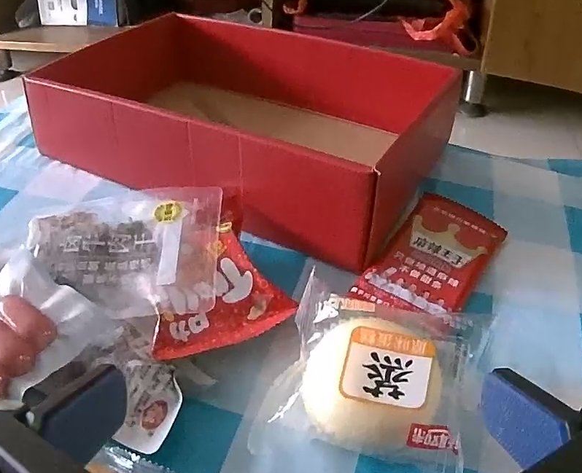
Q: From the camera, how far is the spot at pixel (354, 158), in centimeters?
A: Maybe 40.8 cm.
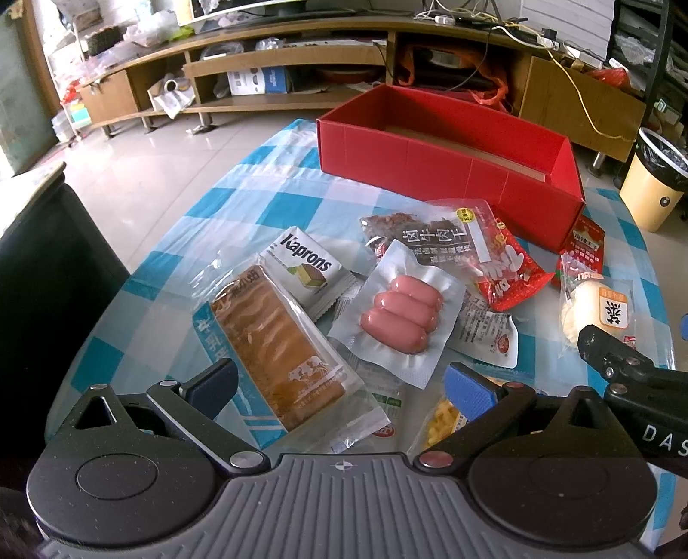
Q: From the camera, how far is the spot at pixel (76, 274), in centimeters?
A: Maybe 24.6 cm.
